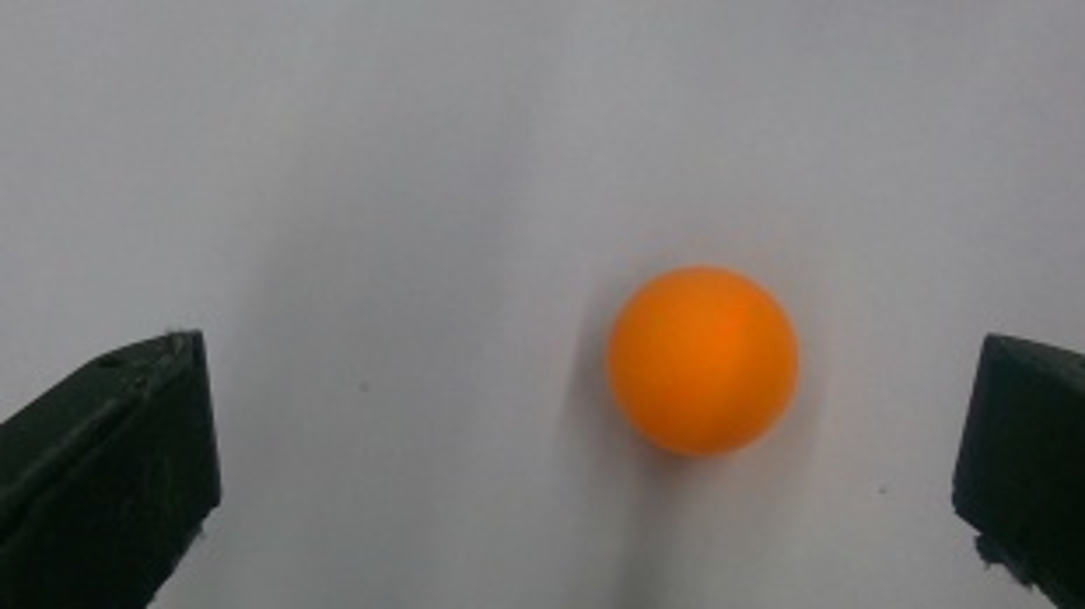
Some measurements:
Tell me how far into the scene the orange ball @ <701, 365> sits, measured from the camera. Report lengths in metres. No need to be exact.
Roughly 0.15 m.
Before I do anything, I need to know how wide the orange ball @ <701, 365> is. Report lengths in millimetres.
I'd say 37 mm.
